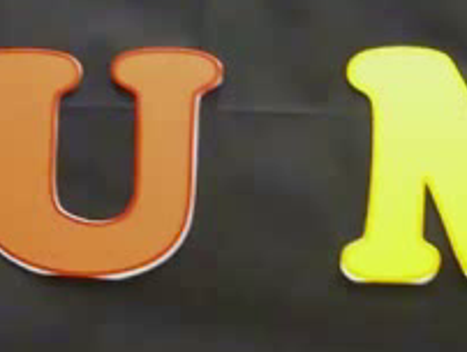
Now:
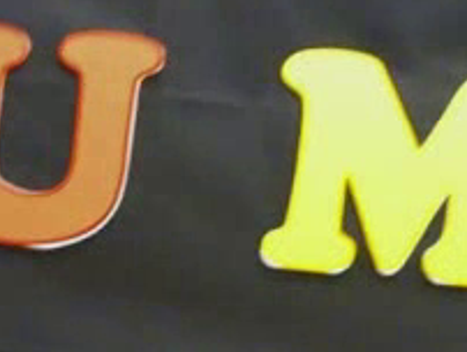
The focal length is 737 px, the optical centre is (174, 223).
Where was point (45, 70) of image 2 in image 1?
[99, 93]
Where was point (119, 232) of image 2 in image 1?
[191, 256]
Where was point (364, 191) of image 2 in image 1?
[443, 193]
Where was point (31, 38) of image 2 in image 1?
[81, 61]
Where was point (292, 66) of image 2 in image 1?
[356, 67]
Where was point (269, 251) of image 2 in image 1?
[350, 264]
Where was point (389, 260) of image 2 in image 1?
out of view
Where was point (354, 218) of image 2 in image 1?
[436, 223]
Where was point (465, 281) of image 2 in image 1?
out of view
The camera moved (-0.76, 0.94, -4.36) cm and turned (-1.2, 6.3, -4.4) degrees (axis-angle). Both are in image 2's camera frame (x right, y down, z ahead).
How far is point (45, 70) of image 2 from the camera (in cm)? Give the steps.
Same point in image 1: (99, 93)
Lens distortion: too large to triangulate
Depth by eye ≈ 85.3 cm
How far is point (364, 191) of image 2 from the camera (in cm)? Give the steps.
Same point in image 1: (443, 193)
Lens distortion: too large to triangulate
Depth by eye ≈ 84.8 cm
